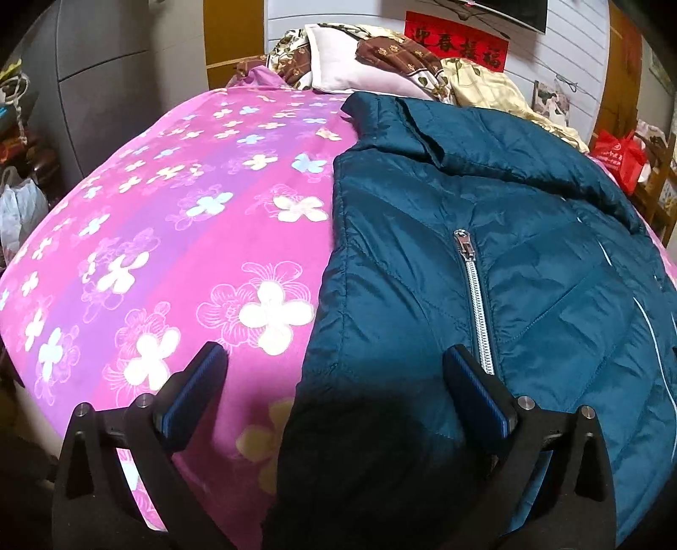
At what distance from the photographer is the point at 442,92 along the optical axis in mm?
610

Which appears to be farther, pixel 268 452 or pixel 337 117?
pixel 337 117

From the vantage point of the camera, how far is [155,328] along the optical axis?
0.120m

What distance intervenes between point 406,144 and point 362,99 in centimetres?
14.2

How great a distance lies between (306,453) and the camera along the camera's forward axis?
7.6 cm

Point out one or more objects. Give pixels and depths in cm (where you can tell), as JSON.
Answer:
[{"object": "grey cabinet", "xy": [105, 76]}, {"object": "silver pocket zipper", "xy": [478, 304], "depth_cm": 11.6}, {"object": "teal quilted jacket", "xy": [529, 237], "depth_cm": 14.5}, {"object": "pink flowered bed cover", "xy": [190, 237], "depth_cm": 17.1}, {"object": "white bag", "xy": [21, 207]}]

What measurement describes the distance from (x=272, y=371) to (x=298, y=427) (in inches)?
1.28

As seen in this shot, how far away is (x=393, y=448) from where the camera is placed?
7.7 cm

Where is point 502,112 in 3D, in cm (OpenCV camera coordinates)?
(23.1, -22.8, 25.1)

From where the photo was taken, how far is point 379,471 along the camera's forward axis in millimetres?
71

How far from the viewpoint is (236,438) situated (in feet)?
0.288

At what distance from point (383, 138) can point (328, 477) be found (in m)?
0.262

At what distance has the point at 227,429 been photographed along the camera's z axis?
90mm

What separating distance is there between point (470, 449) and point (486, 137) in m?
0.281

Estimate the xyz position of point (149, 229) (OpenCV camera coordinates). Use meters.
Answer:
(-0.159, -0.041, 0.180)

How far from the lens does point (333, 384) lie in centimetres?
9.1

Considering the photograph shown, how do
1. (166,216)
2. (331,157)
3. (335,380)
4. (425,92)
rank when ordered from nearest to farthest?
(335,380) < (166,216) < (331,157) < (425,92)

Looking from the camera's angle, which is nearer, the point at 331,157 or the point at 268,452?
the point at 268,452
